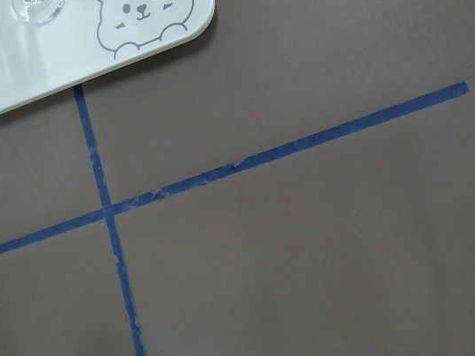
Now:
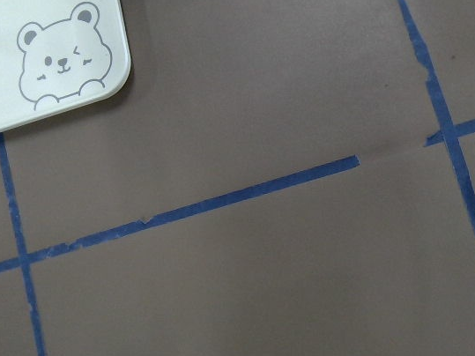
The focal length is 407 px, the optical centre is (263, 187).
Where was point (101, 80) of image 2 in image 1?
[183, 23]
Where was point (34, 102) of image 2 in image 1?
[114, 51]
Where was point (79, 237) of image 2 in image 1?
[166, 185]
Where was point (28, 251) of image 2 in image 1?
[112, 202]
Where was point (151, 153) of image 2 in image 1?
[238, 95]
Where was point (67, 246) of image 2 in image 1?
[153, 195]
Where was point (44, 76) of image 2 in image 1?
[123, 24]
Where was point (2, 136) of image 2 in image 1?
[80, 87]
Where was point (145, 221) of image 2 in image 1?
[235, 165]
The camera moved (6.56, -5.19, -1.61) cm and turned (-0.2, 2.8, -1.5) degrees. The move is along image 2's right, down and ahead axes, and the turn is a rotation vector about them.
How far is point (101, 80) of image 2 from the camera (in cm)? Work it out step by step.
In image 1: (183, 23)
Lens distortion: small
Corrected for the turn = (183, 23) rotated by (0.2, -2.8, 1.5) degrees = (166, 17)
Shift in x = 166 - 101 = 65 px
Pixels from centre = 166 - 263 = -97 px
Depth = (focal length * move right - pixels from centre * move ahead) / shift = (407 * 6.56 - (-97) * (-1.61)) / 65 = (2669.92 - 156.17) / 65 = 2513.75 / 65 = 38.7 cm
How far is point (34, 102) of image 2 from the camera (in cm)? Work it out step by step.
In image 1: (114, 51)
Lens distortion: small
Corrected for the turn = (114, 51) rotated by (0.2, -2.8, 1.5) degrees = (95, 43)
Shift in x = 95 - 34 = 61 px
Pixels from centre = 95 - 263 = -168 px
Depth = (focal length * move right - pixels from centre * move ahead) / shift = (407 * 6.56 - (-168) * (-1.61)) / 61 = (2669.92 - 270.48) / 61 = 2399.44 / 61 = 39.3 cm
